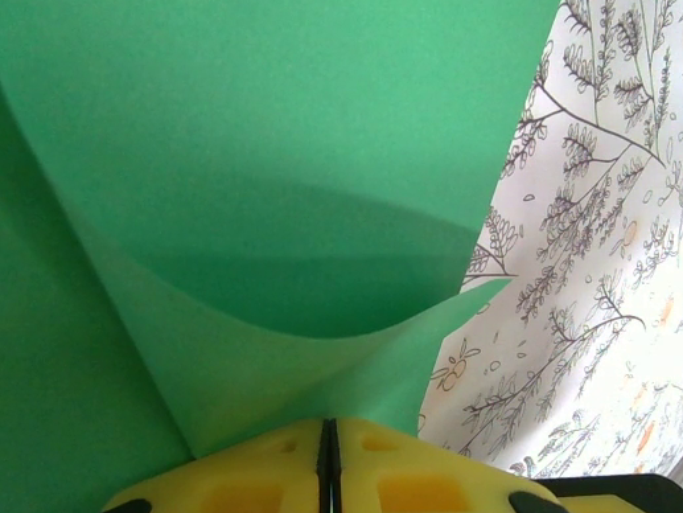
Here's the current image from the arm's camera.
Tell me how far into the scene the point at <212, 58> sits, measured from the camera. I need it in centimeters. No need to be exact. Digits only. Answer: 6
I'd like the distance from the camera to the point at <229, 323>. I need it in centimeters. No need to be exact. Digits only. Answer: 7
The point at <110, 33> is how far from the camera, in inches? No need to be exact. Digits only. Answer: 2
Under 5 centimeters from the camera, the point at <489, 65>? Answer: No
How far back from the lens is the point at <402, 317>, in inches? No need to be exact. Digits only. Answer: 4
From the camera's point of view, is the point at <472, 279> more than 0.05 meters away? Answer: Yes
